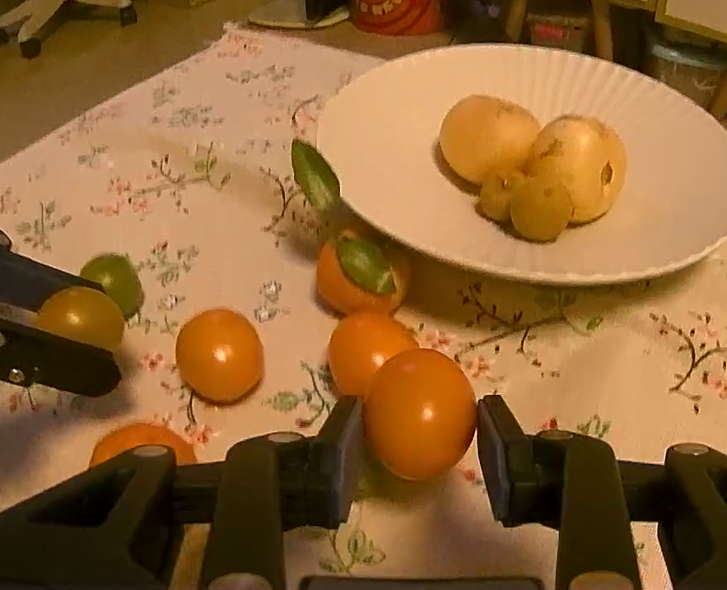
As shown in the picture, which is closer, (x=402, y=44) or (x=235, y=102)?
(x=235, y=102)

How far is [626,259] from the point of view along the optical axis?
0.226 metres

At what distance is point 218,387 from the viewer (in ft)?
0.709

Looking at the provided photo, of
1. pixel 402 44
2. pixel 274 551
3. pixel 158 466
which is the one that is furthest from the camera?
pixel 402 44

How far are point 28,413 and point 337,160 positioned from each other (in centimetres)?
17.5

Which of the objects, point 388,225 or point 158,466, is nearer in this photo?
point 158,466

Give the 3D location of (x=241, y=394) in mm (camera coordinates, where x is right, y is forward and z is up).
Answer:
(-45, 220, -36)

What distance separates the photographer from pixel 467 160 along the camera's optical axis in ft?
0.936

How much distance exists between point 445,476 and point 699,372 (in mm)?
109

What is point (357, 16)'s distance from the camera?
4.449ft

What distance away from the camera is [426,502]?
0.631 ft

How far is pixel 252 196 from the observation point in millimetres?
311

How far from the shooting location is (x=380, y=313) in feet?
0.798

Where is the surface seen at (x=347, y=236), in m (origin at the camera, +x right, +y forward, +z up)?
(-0.006, 0.244, 0.023)

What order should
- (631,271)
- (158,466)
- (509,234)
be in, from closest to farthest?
1. (158,466)
2. (631,271)
3. (509,234)

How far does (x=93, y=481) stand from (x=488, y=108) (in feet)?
0.831

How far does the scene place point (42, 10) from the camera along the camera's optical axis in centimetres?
154.7

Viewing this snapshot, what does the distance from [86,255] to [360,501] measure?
19.3 centimetres

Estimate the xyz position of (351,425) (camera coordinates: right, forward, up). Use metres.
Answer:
(-0.003, 0.127, -0.027)

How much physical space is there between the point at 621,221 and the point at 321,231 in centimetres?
14.2

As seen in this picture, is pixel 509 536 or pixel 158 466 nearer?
pixel 158 466

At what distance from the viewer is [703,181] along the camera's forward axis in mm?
263

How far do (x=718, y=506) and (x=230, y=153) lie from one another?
30.2 centimetres
